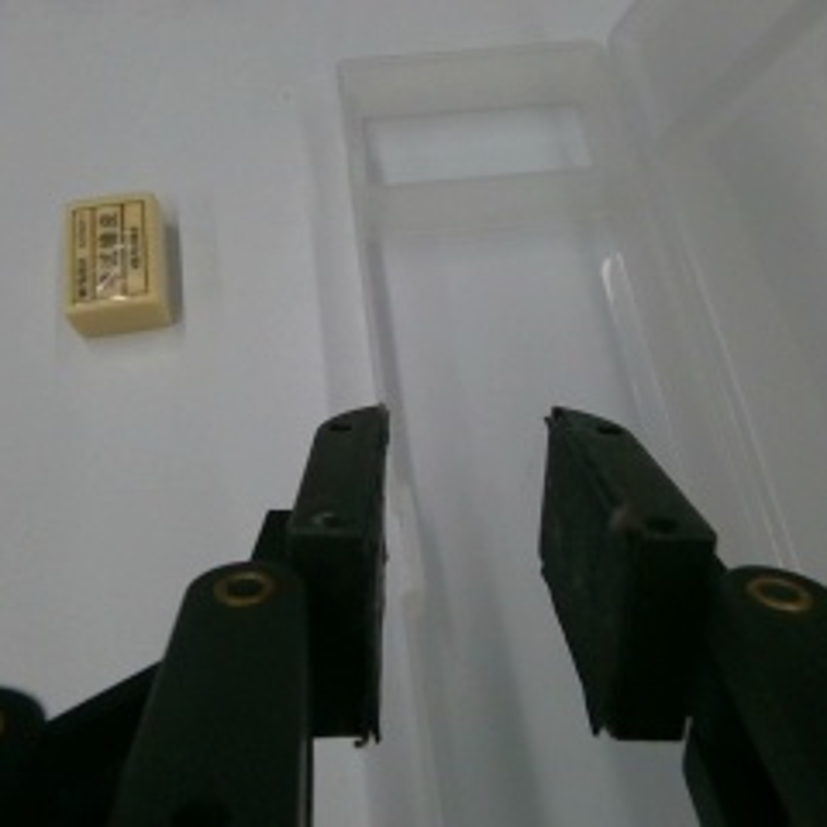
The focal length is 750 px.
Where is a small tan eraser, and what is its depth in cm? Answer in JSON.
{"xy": [115, 280], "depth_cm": 17.6}
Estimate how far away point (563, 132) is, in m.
0.210
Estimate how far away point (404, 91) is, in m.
0.215
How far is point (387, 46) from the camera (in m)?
0.223
